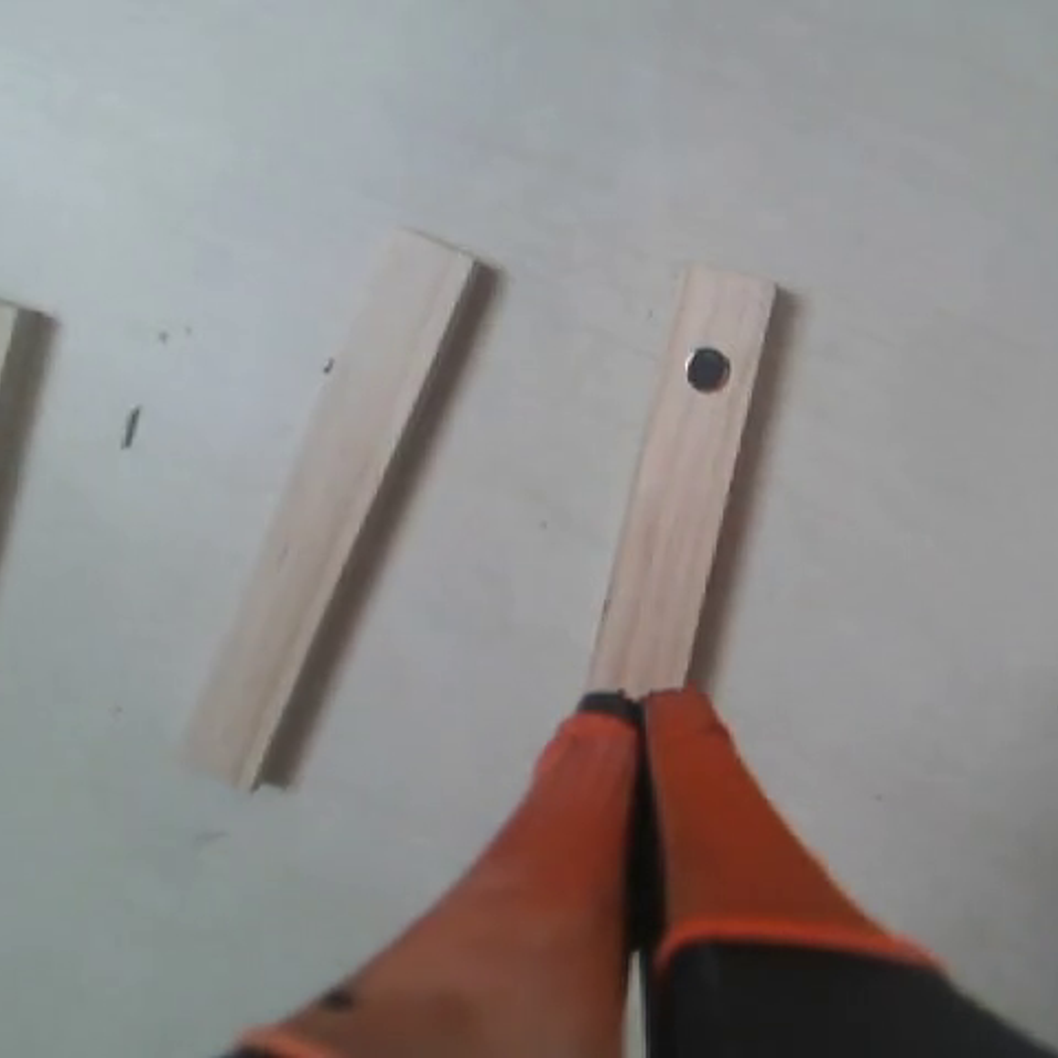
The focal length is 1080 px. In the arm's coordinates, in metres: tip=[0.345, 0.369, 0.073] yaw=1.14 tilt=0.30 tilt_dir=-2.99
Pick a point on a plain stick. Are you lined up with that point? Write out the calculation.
Plain stick: at (331, 508)
Going straight down, the gripper lands at: (707, 626)
Error right in the image ≈ -0.068 m
Error up in the image ≈ 0.017 m
Image right, in the arm's axes = (cos(yaw), sin(yaw)) = (cos(1.14), sin(1.14)) = (0.418, 0.909)
Image up, in the arm's axes = (-sin(yaw), cos(yaw)) = (-0.909, 0.418)
Move = error right × image right + error up × image up = -0.068 × (0.418, 0.909) + 0.017 × (-0.909, 0.418) = (-0.044, -0.055) m
Goal = tip + move = (0.345, 0.369) + (-0.044, -0.055) = (0.301, 0.314) m
Length of the move = √((-0.044)² + (-0.055)²) = 0.070 m
Lined up (within 0.02 m)? 0.070 ≥ 0.02, so no
